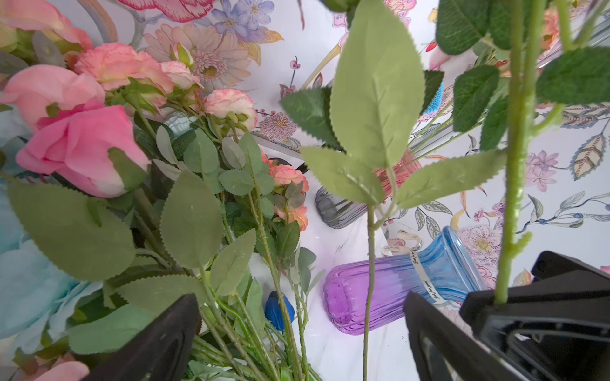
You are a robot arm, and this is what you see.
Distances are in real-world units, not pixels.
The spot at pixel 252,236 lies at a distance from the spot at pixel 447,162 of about 146 millimeters.
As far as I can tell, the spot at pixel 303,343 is 266 millimeters from the camera.
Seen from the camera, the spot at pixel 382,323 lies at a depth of 325 millimeters.
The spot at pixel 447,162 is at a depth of 103 millimeters.
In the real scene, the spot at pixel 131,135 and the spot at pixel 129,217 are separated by 50 millimeters, point to point.
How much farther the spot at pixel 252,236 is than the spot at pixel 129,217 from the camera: 43 millimeters.
